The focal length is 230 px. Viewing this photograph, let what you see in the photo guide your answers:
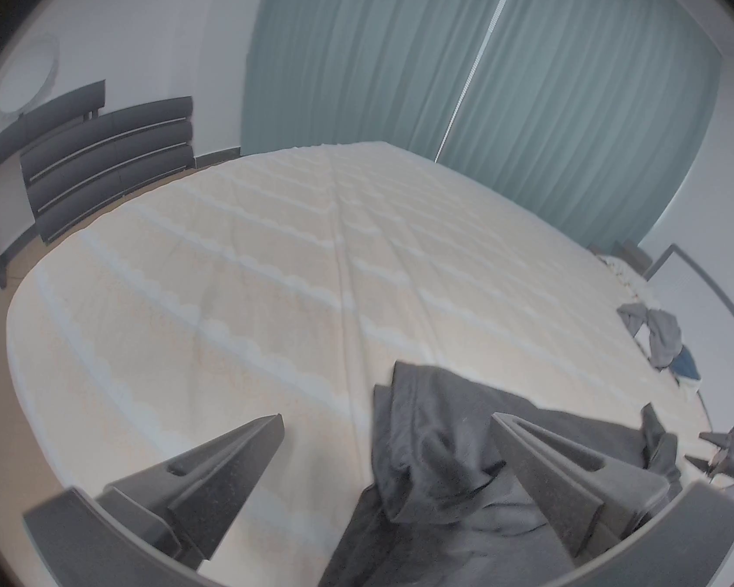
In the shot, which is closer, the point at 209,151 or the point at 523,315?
the point at 523,315

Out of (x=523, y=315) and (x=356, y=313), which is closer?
(x=356, y=313)

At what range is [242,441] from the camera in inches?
2.48

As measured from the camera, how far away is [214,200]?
28.0cm

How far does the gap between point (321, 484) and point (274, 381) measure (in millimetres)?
70

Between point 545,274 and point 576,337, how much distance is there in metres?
0.181

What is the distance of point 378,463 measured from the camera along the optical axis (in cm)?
10.9

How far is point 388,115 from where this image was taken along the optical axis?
1.269 meters

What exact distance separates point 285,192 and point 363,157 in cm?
42.2

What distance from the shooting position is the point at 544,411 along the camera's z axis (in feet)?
0.500

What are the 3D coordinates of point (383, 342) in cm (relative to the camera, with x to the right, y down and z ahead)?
(1.4, 4.0, 18.3)

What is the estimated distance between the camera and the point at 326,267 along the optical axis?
0.764ft

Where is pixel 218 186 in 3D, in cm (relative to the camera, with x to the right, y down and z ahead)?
(-23.8, -17.3, 31.0)

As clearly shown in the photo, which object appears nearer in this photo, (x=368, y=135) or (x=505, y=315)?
(x=505, y=315)

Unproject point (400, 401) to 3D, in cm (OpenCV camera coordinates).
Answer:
(2.1, 7.1, 13.9)

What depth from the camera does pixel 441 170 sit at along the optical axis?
2.921ft

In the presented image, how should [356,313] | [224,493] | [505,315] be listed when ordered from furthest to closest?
[505,315], [356,313], [224,493]

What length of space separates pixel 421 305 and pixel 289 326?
0.129m

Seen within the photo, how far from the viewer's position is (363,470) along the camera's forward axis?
4.35 inches

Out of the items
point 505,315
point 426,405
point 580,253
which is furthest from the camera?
point 580,253

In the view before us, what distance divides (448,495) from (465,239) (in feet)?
1.284

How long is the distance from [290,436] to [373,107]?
5.795 ft

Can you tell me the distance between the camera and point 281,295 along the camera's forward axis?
0.191 meters
